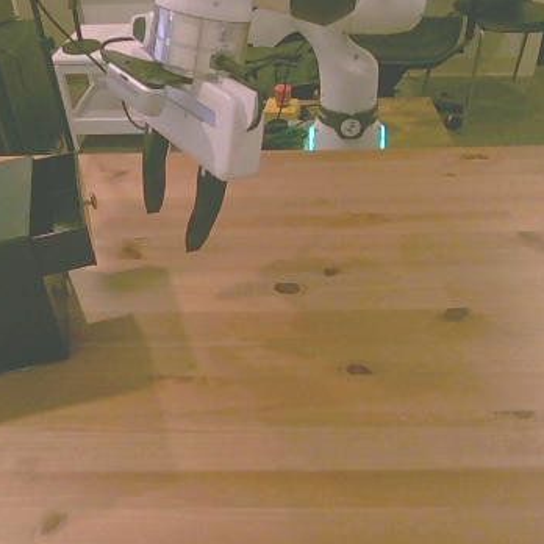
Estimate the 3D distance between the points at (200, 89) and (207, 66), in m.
0.021
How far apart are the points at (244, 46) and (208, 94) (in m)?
0.059
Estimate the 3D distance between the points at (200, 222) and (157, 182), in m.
0.093
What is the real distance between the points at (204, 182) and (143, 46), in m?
0.143
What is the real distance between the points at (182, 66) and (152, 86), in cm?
8.8
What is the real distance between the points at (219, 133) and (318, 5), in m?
0.159
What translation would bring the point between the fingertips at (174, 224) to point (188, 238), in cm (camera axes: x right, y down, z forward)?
2.0, 1.2, -4.4
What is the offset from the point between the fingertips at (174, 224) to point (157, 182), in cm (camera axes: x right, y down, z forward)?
-2.0, -4.4, 1.4
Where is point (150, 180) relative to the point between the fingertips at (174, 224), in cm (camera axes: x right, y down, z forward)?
-2.6, -4.6, 0.8
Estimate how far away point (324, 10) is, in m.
0.563
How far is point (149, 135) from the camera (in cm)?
63.0
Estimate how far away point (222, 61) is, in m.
0.523
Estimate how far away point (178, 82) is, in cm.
54.0
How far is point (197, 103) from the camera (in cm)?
54.0
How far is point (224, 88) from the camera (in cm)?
50.7
